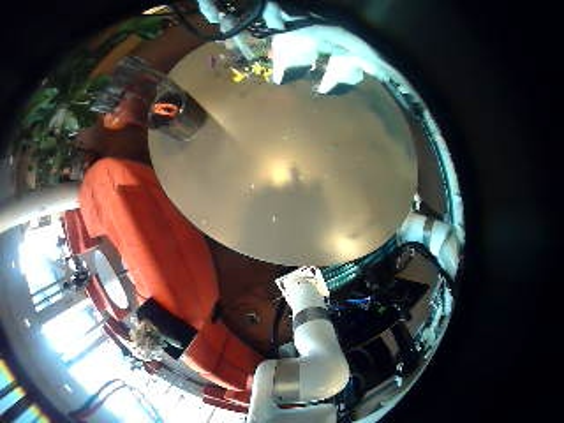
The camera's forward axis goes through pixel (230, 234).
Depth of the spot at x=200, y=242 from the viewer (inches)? 41.7 in.
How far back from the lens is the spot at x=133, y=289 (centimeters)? 145.1 cm.
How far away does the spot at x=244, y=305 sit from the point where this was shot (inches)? 49.6 in.
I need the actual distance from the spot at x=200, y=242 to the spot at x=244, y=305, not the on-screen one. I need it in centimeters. 80.6 cm.
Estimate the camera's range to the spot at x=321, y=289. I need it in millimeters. 338 mm.
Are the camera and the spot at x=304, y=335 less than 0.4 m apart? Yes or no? Yes.
